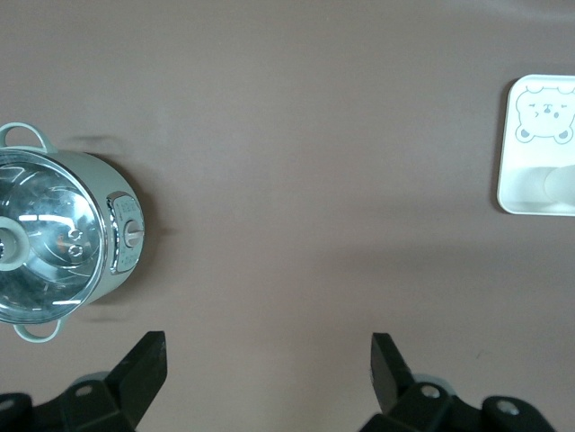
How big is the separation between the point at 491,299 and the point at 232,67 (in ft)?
1.939

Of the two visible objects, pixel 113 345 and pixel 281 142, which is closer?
pixel 281 142

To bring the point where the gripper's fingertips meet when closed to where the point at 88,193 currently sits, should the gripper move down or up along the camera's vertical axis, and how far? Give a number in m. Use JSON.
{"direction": "up", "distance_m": 0.096}

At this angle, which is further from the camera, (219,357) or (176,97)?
(219,357)

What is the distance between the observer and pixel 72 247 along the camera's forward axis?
0.553 meters

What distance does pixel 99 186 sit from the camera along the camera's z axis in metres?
0.482

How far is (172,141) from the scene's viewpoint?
582 mm

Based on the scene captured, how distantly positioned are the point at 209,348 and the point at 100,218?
0.306m

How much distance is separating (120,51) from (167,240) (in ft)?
1.049

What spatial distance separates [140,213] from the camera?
0.551m

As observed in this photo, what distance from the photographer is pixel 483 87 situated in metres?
0.561

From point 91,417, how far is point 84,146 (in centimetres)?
60.4

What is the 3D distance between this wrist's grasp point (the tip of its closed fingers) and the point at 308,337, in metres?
0.480

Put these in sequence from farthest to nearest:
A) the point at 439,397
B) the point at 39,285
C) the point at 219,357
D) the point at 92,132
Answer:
the point at 219,357
the point at 92,132
the point at 39,285
the point at 439,397

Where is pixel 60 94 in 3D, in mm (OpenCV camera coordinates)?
(-383, -208, 576)

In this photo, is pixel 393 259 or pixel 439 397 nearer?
pixel 439 397

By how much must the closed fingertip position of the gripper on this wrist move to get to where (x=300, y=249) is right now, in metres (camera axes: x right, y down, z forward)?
(0.028, -0.011, 0.436)

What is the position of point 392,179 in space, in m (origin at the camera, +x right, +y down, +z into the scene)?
(0.170, -0.067, 0.582)

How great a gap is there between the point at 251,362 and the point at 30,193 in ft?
1.490

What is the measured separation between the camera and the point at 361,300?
609 mm

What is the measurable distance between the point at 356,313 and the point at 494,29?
0.516 m

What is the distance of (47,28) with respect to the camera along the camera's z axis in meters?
0.563

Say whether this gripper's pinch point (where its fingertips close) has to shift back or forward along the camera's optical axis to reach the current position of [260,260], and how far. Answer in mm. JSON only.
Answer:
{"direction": "forward", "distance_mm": 440}

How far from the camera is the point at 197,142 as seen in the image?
1.908 feet

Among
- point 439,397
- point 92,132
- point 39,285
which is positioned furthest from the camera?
point 92,132

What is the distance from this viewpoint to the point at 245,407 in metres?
0.639

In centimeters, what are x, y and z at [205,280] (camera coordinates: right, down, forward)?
(-14.9, 10.6, 61.1)
